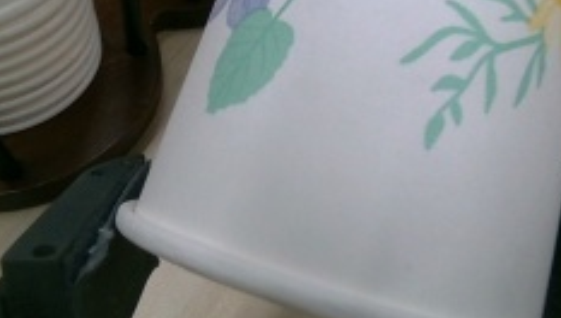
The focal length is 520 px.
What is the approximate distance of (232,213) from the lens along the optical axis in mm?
54

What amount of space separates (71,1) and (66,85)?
0.029 metres

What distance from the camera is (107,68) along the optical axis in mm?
190

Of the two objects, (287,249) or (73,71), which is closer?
(287,249)

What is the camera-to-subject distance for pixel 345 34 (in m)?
0.053

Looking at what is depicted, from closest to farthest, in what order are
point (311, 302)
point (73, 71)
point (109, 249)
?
point (311, 302), point (109, 249), point (73, 71)

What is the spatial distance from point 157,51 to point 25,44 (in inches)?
2.27

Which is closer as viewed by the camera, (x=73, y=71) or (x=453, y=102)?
(x=453, y=102)

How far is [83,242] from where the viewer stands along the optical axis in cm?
6.7

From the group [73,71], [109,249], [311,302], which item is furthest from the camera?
[73,71]

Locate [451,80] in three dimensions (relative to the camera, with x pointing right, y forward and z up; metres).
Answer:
(0.017, 0.052, 0.008)

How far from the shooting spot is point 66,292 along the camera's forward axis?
0.206 ft

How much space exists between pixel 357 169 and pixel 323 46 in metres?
0.013

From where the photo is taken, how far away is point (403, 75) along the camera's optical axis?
5.2 cm

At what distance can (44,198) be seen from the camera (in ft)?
0.549

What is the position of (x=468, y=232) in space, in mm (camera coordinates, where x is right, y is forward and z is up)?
(19, 53, -7)

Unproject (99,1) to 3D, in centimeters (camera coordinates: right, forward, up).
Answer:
(-7.3, 20.9, 6.4)

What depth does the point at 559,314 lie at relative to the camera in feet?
0.251

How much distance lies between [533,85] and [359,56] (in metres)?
0.019

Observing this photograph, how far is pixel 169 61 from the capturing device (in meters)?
0.211

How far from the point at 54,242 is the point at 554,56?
2.47 inches

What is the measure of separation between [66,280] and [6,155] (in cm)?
10.9
